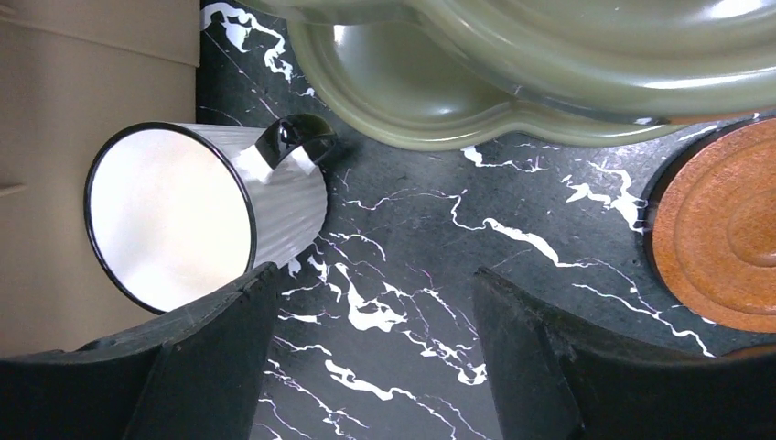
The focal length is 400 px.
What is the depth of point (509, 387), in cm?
10.7
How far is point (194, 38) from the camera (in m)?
0.23
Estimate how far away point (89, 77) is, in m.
0.17
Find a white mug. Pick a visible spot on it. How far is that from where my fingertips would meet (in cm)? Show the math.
Where the fingertips would meet: at (374, 271), depth ≈ 14.9 cm
White mug: at (206, 194), depth ≈ 16.9 cm
Forward = object depth - fingertip depth = 16.9 - 14.9 = 2.0 cm
Right of the fingertips ≈ -7.2 cm
Down from the fingertips ≈ -3.0 cm
Distance = √(forward² + right² + down²) = √(2.0² + (-7.2)² + (-3.0)²) = 8.1 cm
